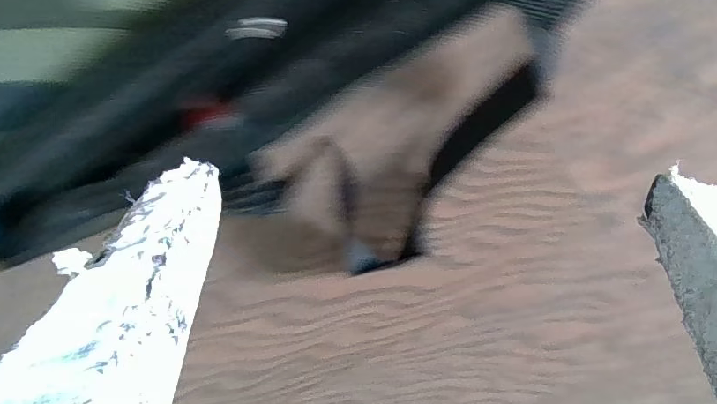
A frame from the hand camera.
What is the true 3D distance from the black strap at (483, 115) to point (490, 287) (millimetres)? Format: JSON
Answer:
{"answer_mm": 147}
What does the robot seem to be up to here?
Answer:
It seems to be moving its open gripper near a dark item with a black strap-like loop, perhaps to grab it.
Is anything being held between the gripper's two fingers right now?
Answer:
No, nothing
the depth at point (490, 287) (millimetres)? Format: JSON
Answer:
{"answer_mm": 419}
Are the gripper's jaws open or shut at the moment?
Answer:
Open
